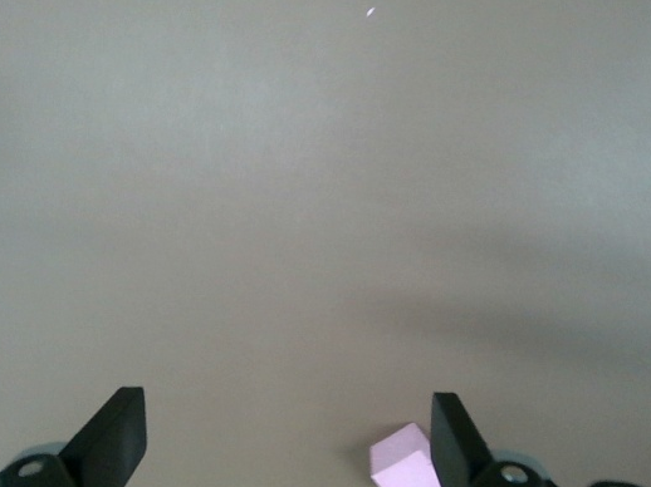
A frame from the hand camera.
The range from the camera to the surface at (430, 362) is 58.0 cm.
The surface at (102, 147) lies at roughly 56.8 cm from the camera.
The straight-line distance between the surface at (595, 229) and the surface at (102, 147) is 57.2 cm.
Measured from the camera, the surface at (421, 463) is 53.8 cm away.
